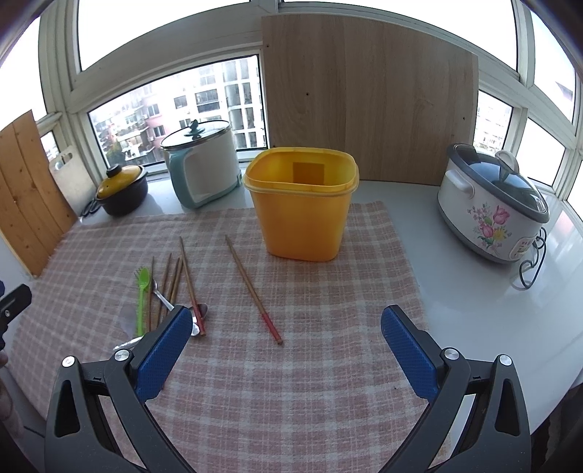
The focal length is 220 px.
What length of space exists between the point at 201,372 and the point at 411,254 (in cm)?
36.5

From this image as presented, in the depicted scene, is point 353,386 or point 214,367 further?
point 214,367

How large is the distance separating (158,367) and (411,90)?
0.60 m

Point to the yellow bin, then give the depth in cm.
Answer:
(302,203), 25.7 cm

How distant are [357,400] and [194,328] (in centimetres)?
22.2

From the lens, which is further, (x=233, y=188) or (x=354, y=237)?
(x=233, y=188)

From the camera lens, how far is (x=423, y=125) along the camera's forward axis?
41.1 cm

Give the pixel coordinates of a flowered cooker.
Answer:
(491, 211)

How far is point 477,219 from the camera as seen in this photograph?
28.5 centimetres

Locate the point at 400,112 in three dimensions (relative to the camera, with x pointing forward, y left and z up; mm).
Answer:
(402, -259, 297)

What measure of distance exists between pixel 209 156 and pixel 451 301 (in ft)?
1.66

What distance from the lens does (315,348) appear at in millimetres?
249

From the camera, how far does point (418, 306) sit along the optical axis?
0.869 feet

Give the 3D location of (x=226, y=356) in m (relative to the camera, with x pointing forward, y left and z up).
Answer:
(0.246, 0.076, -0.143)

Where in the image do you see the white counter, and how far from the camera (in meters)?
(473, 302), 0.260 meters

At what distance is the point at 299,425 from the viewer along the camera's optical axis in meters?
0.18

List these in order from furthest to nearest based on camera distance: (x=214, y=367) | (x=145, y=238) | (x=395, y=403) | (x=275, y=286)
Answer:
(x=145, y=238)
(x=275, y=286)
(x=214, y=367)
(x=395, y=403)

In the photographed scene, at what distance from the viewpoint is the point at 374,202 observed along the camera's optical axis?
0.44 m

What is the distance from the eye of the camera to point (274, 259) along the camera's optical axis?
0.35 metres

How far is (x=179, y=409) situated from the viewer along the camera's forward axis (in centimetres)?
19.0
